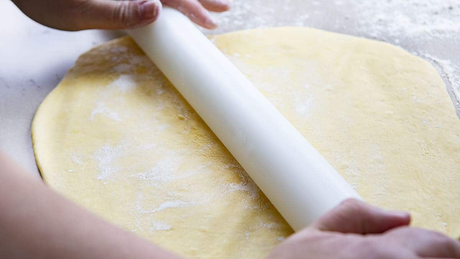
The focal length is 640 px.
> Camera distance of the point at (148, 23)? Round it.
It's roughly 66 centimeters from the lens.
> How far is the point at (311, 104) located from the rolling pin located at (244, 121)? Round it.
Around 9 centimeters, point to point.
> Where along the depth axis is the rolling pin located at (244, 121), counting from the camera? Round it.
The camera is 55 centimeters from the rolling pin located at (244, 121).
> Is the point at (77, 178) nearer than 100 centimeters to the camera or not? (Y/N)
Y
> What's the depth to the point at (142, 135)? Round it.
Roughly 60 centimeters from the viewpoint.
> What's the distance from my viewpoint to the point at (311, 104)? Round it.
It's 61 centimeters away.
